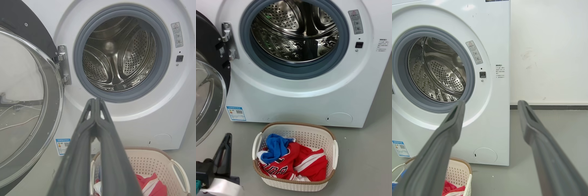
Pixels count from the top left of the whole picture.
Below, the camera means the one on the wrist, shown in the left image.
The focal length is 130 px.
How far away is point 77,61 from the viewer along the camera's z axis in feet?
1.53

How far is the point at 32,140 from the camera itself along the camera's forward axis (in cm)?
34.3

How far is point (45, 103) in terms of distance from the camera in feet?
1.21

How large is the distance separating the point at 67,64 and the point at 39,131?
240 mm

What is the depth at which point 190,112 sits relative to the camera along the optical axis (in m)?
0.55

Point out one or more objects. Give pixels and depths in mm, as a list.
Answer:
- washing machine door (14, 16): 265 mm
- white laundry basket (166, 166): 502 mm

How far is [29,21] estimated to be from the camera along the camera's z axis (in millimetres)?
298

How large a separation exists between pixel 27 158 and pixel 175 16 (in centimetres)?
56.8

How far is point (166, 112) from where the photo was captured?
55.3cm

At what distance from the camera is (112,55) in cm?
81.8

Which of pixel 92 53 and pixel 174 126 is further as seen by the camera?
pixel 92 53

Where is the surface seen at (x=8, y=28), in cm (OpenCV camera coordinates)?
(-18.2, -14.1, 26.1)

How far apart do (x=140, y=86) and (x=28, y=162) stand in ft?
1.46

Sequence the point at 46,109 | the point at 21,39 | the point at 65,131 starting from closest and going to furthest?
the point at 21,39 < the point at 46,109 < the point at 65,131

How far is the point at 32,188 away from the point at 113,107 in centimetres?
49.4

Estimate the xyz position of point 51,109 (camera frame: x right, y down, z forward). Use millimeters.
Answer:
(-127, 31, 361)

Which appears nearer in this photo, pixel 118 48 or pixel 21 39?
pixel 21 39

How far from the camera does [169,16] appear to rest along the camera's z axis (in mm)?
401
